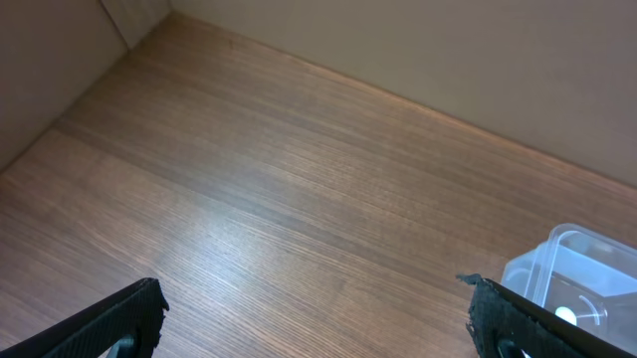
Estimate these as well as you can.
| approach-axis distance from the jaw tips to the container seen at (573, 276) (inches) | 8 |
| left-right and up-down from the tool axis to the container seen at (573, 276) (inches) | right by 11, down by 7 |
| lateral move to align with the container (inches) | right by 11 |
